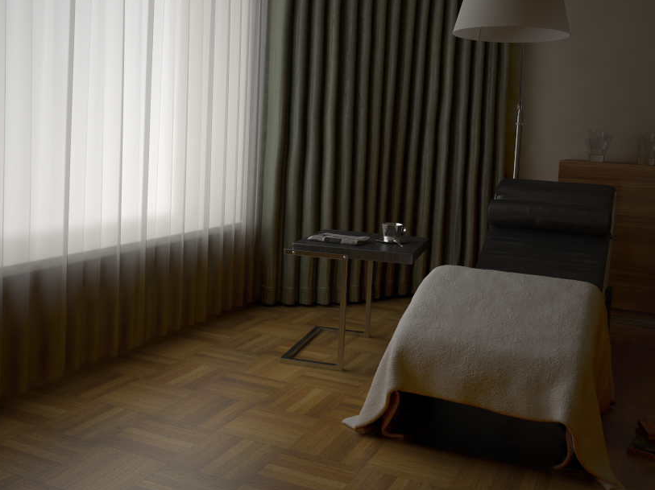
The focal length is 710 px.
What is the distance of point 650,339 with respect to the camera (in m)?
3.72

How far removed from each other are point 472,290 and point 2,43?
5.79ft

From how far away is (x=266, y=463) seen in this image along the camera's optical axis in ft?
7.18

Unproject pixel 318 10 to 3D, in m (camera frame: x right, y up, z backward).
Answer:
(-0.05, 1.28, -3.79)

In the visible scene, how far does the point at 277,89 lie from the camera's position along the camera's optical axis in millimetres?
3818

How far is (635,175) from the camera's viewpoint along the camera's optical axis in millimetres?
3878

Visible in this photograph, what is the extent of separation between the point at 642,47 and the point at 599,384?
8.42 ft

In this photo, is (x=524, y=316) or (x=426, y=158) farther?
(x=426, y=158)

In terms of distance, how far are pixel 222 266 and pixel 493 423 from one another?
5.58ft

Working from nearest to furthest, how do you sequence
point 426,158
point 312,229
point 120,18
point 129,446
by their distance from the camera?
point 129,446 < point 120,18 < point 312,229 < point 426,158

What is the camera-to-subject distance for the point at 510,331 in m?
2.27

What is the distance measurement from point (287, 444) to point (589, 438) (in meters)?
0.92

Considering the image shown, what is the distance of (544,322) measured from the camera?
229cm

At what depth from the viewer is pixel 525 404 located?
214cm

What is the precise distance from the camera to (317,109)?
388 cm

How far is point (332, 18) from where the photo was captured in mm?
3834

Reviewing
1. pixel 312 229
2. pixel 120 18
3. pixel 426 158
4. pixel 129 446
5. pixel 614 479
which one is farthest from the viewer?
pixel 426 158

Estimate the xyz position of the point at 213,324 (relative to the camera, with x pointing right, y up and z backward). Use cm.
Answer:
(-57, -40, -363)

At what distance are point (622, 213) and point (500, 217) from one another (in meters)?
0.93

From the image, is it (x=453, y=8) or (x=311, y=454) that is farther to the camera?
(x=453, y=8)

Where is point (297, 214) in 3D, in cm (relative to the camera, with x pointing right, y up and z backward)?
(-17, 17, -398)

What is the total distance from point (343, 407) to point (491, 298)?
0.68 metres

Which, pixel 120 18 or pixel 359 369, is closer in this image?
pixel 120 18
